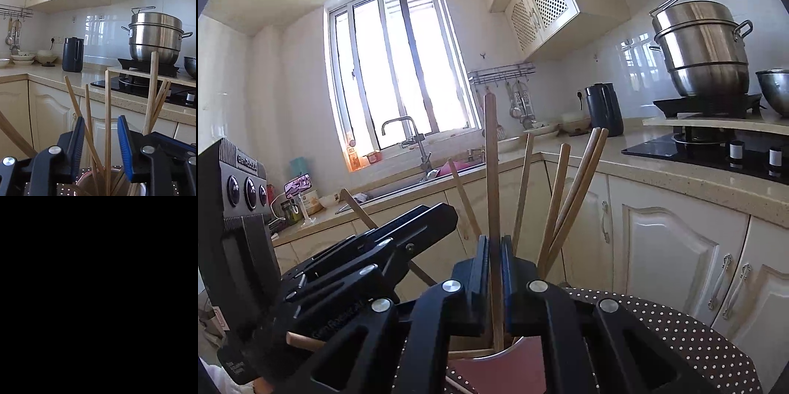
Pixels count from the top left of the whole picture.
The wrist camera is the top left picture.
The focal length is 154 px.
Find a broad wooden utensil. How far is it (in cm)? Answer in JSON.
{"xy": [4, 122], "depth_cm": 7.8}
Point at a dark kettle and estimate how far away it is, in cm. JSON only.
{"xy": [73, 54], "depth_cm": 96.6}
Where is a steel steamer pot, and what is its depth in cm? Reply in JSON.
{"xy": [155, 35], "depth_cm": 62.8}
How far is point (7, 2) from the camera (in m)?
1.045
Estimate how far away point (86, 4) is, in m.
1.122
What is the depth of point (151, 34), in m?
0.634
